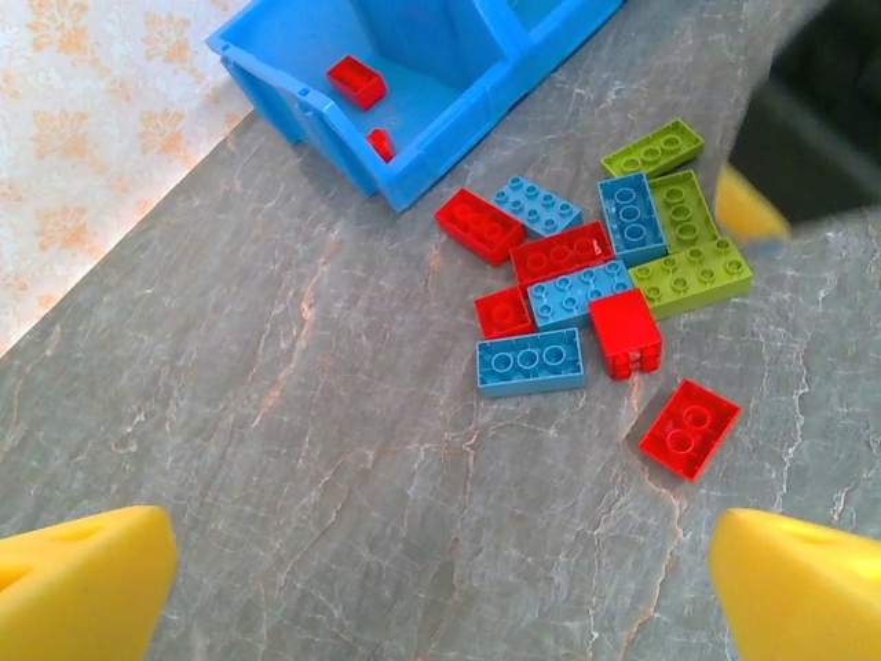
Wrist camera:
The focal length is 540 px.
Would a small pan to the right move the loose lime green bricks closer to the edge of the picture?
No
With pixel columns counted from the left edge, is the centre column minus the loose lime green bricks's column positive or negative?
Negative
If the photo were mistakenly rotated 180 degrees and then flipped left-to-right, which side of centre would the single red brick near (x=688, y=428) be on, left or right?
Right
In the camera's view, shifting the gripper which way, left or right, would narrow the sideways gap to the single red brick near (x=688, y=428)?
Right
